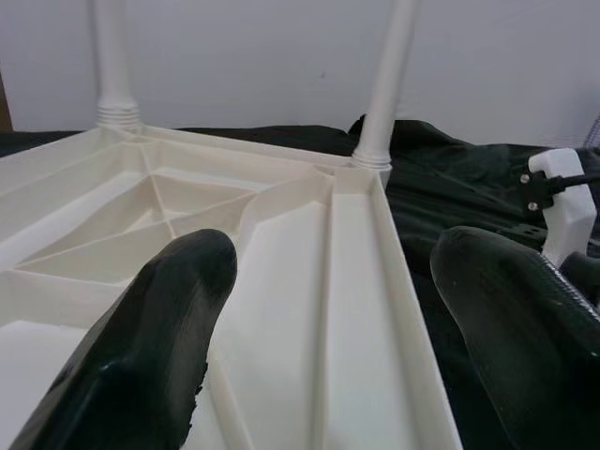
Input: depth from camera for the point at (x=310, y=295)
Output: 22.8 centimetres
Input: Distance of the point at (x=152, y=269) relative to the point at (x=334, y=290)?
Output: 14.8 centimetres
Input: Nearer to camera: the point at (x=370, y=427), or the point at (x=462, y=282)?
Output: The point at (x=462, y=282)
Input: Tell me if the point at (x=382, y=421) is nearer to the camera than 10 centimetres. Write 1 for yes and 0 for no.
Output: 0
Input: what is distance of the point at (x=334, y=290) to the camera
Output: 21.4 centimetres
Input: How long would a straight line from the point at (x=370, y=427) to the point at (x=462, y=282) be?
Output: 8.2 centimetres
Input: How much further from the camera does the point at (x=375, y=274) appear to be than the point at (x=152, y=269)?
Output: 15.7 centimetres
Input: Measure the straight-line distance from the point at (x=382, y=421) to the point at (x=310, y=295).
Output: 9.3 centimetres
